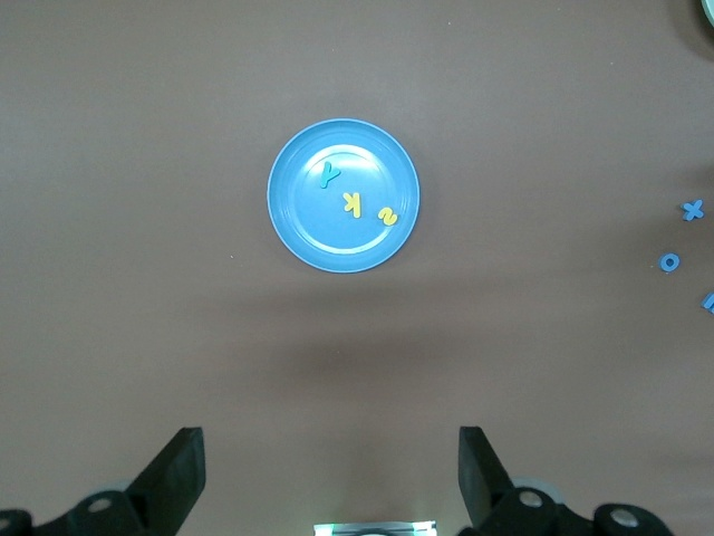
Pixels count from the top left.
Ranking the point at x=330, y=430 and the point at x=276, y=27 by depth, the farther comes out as the point at x=330, y=430.
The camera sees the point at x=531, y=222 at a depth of 58.7 cm.
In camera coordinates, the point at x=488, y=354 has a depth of 62.1 cm.
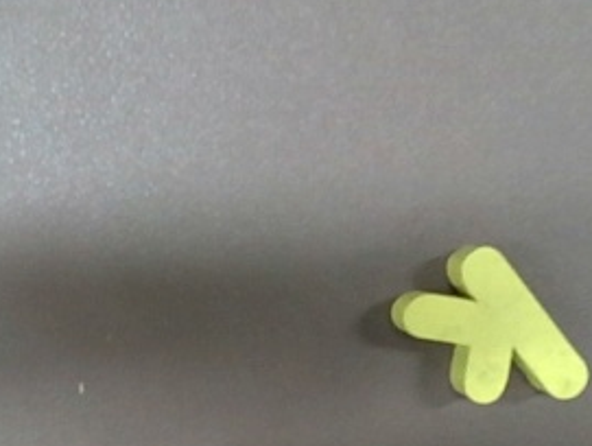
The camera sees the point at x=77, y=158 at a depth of 14.9 cm.
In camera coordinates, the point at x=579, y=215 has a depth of 16.9 cm.
